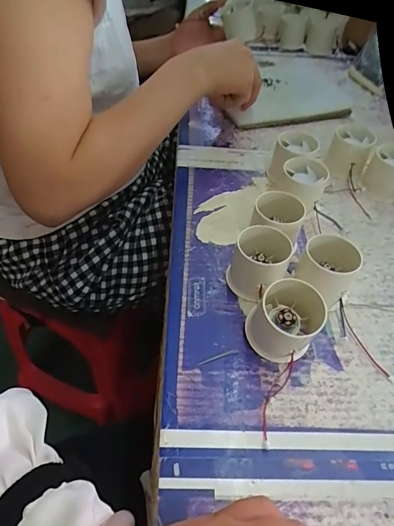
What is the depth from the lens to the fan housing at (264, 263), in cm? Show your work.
Opposite edges: (272, 227), (246, 300)
True span across the view ≈ 7.3 cm
Span in pixels = √((272 − 246)² + (300 − 227)²) = 77 px
Focal length ≈ 390 px
Distance = focal length × true span ÷ span in pixels = 390 × 7.3 ÷ 77 = 37.0 cm
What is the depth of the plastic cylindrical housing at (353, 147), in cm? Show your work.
Opposite edges: (360, 125), (341, 178)
True span across the view ≈ 7.2 cm
Span in pixels = √((360 − 341)² + (178 − 125)²) = 56 px
Distance = focal length × true span ÷ span in pixels = 390 × 7.2 ÷ 56 = 50.1 cm
